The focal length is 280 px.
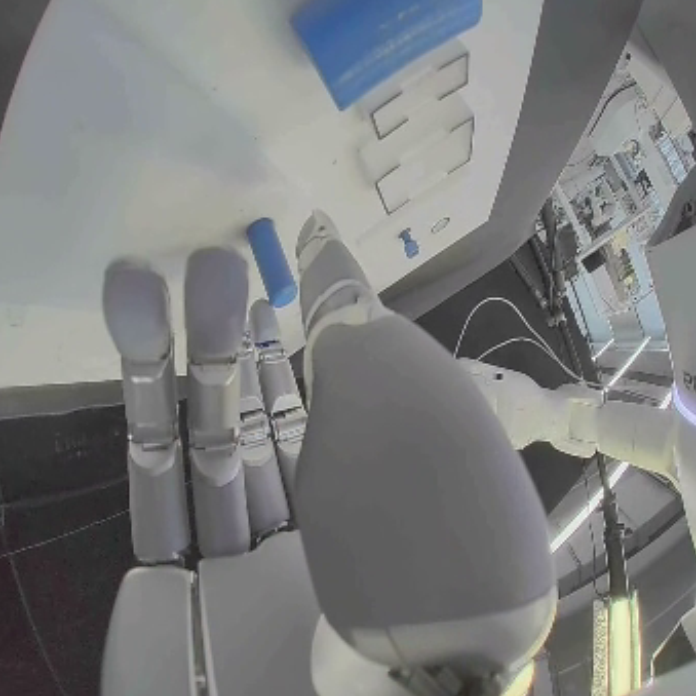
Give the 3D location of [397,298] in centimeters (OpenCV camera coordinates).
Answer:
(8.6, -6.9, 47.5)

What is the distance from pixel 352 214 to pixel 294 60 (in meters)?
0.114

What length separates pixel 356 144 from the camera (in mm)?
144

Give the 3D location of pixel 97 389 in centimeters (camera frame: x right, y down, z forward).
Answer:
(-24.8, 3.0, 20.6)

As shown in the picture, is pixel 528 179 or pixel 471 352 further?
pixel 471 352

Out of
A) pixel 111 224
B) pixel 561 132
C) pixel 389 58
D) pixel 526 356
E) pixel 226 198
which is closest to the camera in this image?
pixel 389 58

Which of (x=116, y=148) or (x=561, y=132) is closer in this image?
(x=116, y=148)

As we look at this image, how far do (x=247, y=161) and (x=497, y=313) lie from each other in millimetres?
774

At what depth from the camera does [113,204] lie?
91 mm

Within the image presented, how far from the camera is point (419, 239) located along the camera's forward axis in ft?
0.937

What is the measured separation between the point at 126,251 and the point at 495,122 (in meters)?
0.251

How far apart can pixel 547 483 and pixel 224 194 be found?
1268 millimetres

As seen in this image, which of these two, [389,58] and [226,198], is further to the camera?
[226,198]

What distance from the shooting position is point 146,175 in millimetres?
92

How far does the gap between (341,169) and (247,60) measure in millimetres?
84

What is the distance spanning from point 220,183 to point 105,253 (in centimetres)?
6.8

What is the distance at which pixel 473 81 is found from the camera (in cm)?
12.4

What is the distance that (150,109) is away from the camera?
0.073 m

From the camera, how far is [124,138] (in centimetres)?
7.4

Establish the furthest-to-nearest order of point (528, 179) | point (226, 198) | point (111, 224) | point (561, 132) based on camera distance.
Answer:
point (528, 179), point (561, 132), point (226, 198), point (111, 224)

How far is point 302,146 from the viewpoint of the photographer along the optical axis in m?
0.128

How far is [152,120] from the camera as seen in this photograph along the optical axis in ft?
0.249

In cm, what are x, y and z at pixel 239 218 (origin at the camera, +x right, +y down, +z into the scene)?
(-6.3, -6.1, 14.7)
